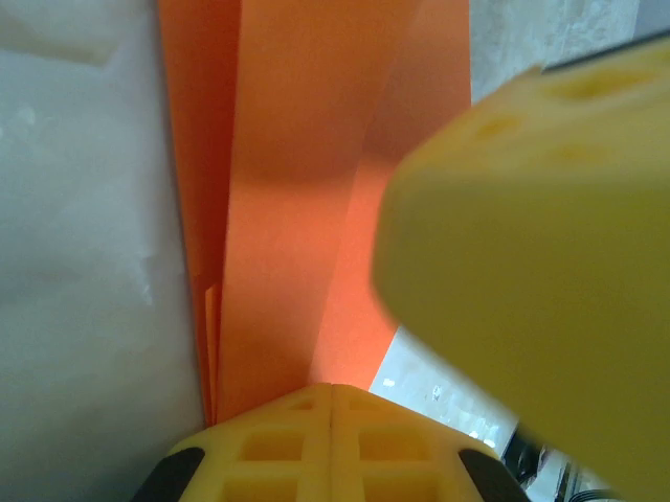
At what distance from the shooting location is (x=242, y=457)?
0.066m

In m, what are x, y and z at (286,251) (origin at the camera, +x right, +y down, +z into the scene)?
(-0.008, -0.001, 0.075)

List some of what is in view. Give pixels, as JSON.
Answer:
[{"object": "part-folded orange paper", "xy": [293, 157]}]

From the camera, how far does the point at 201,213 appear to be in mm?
62

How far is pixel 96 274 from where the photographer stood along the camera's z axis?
2.08 inches

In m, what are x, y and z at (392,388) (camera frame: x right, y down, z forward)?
(0.020, 0.042, 0.130)

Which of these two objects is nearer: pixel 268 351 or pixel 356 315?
pixel 268 351

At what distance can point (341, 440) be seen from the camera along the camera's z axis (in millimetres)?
66

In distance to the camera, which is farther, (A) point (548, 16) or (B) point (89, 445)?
(A) point (548, 16)

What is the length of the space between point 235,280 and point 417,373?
9.7 centimetres

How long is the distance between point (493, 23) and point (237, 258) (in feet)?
0.416

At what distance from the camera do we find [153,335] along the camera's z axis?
61 mm

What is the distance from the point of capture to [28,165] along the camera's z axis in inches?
1.77

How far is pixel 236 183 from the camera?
0.210ft

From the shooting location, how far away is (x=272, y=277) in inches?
2.92

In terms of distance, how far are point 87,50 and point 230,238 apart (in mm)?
31

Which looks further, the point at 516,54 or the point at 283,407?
the point at 516,54
